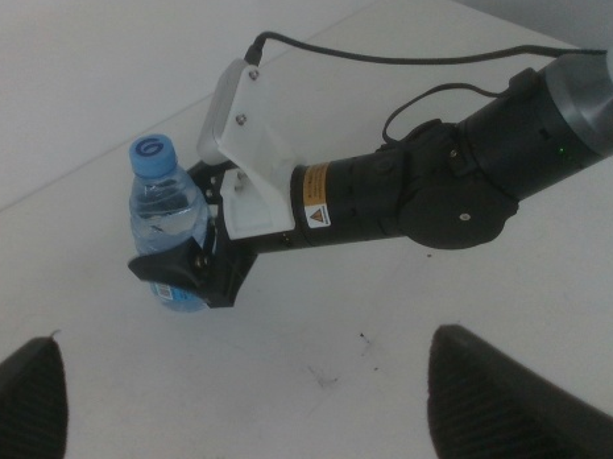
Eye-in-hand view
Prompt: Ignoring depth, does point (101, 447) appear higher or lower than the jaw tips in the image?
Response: Lower

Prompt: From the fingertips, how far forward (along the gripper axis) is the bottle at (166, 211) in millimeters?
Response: 298 mm

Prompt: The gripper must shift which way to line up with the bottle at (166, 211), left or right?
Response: Left

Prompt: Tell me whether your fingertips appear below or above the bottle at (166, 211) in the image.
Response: Below

